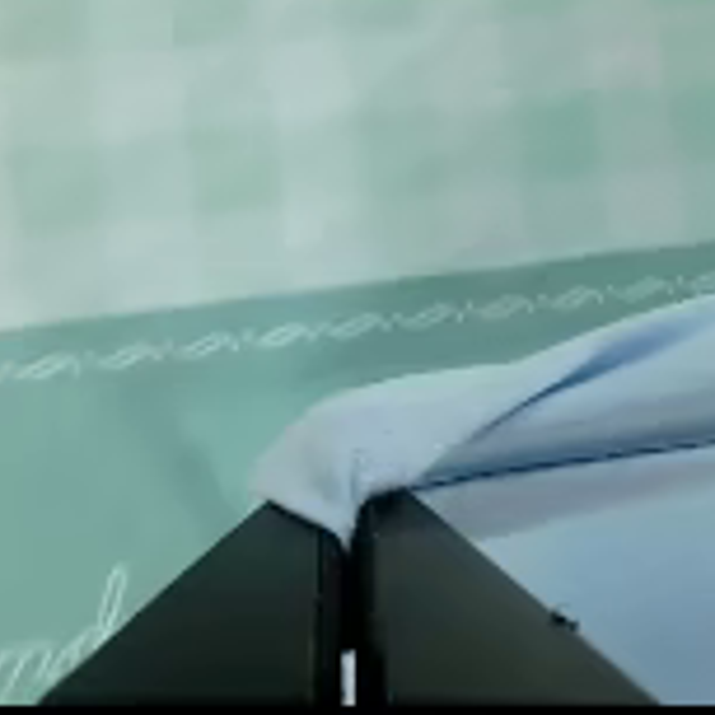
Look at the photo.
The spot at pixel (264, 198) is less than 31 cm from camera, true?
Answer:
no
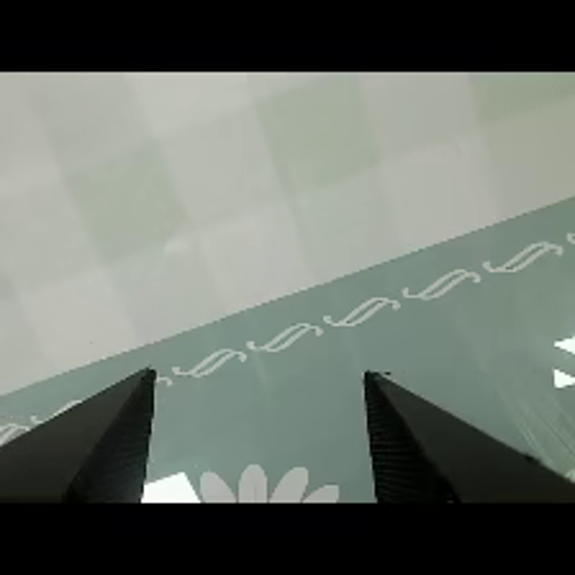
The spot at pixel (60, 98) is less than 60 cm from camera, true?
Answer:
yes
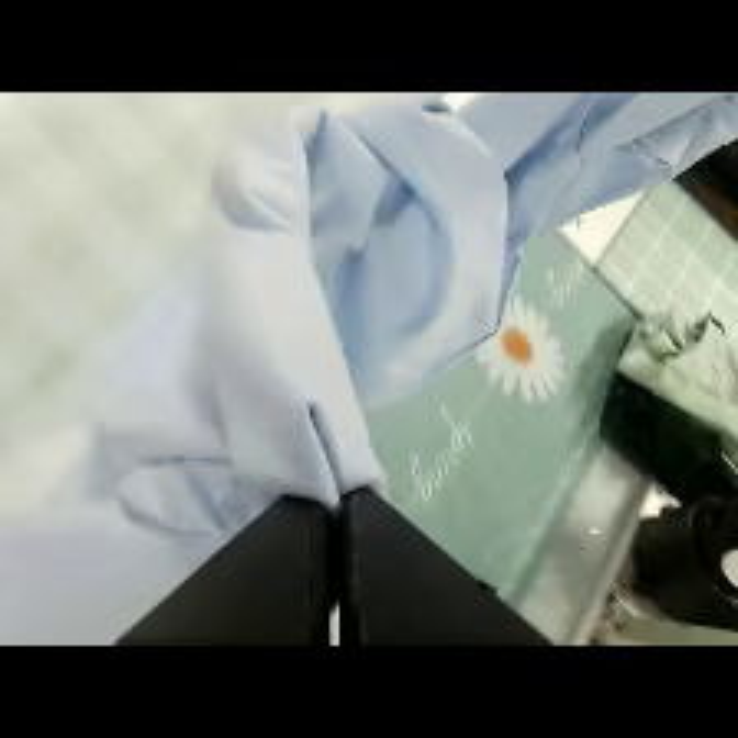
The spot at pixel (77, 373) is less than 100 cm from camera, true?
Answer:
yes
